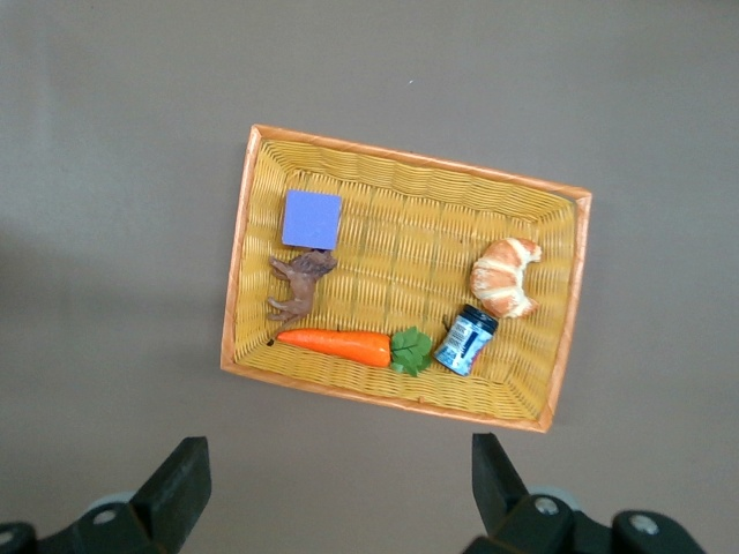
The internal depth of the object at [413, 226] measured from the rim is 0.07 m.
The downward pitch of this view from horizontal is 88 degrees.
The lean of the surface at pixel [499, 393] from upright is 31 degrees.
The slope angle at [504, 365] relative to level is 9 degrees.
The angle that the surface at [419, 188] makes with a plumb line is 24 degrees.
